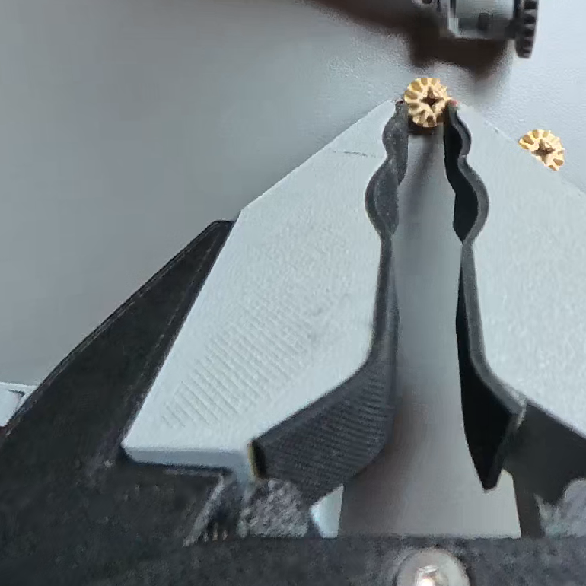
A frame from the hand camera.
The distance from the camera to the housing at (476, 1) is 12.9 cm.
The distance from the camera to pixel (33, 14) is 14.8 cm.
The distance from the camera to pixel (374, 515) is 15.2 cm.
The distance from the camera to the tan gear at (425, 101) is 13.8 cm.
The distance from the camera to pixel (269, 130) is 14.9 cm.
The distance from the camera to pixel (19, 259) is 15.1 cm.
